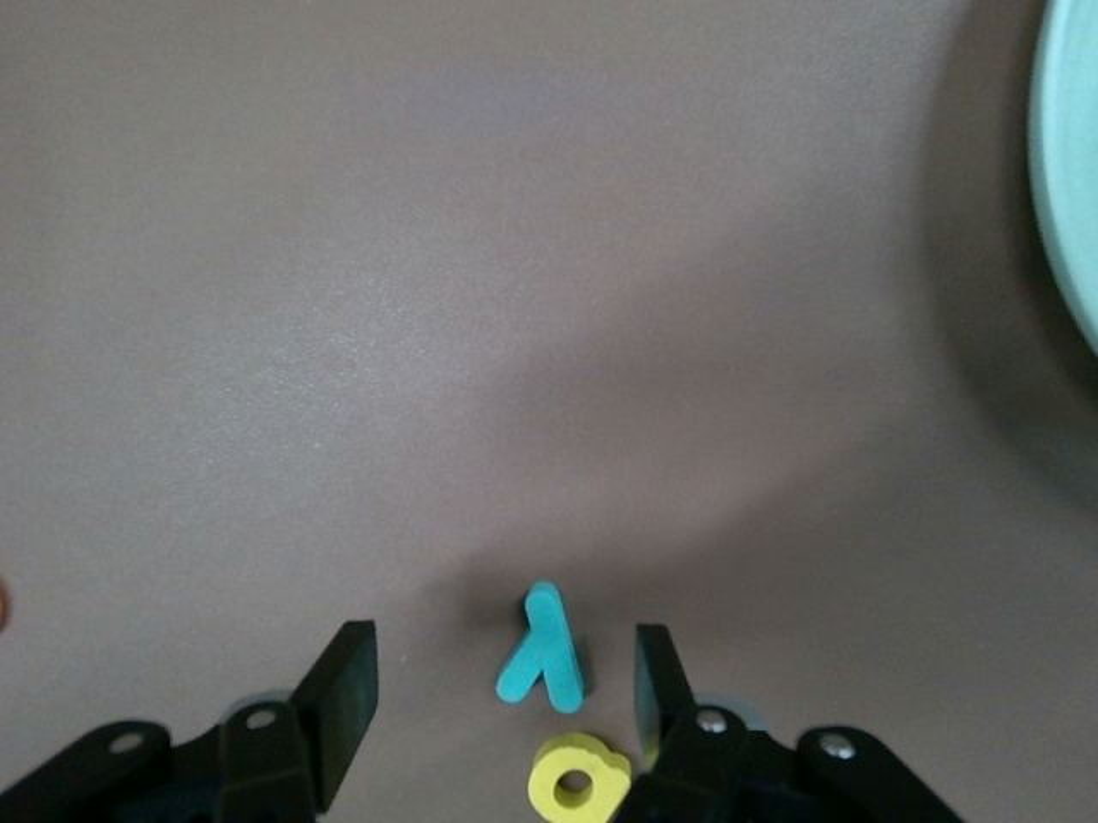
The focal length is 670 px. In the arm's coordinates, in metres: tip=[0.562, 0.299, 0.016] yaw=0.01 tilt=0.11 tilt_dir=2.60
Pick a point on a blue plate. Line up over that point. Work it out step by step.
Blue plate: at (1066, 76)
Spot straight below the gripper: (519, 628)
Error right in the image ≈ 0.123 m
Error up in the image ≈ 0.132 m
Image right, in the arm's axes = (cos(yaw), sin(yaw)) = (cos(0.01), sin(0.01)) = (1.000, 0.010)
Image up, in the arm's axes = (-sin(yaw), cos(yaw)) = (-0.010, 1.000)
Move = error right × image right + error up × image up = 0.123 × (1.000, 0.010) + 0.132 × (-0.010, 1.000) = (0.122, 0.133) m
Target = tip + move = (0.562, 0.299) + (0.122, 0.133) = (0.684, 0.432) m
Length of the move = √(0.122² + 0.133²) = 0.180 m
Lined up already (within 0.02 m)? 0.180 ≥ 0.02, so no
